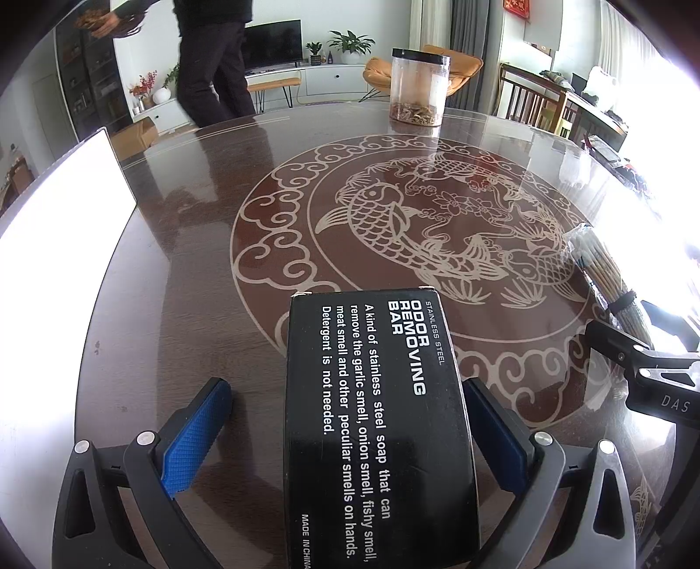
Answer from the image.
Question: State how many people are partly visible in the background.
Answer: There is one person partly visible.

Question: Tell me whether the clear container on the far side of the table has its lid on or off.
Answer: The clear container has its lid on.

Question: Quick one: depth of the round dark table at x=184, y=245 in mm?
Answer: 173 millimetres.

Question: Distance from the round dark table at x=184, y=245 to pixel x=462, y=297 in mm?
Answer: 193 millimetres.

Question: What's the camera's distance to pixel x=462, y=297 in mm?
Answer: 144 millimetres.

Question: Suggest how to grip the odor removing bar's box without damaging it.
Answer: Grip its sides gently, without crushing.

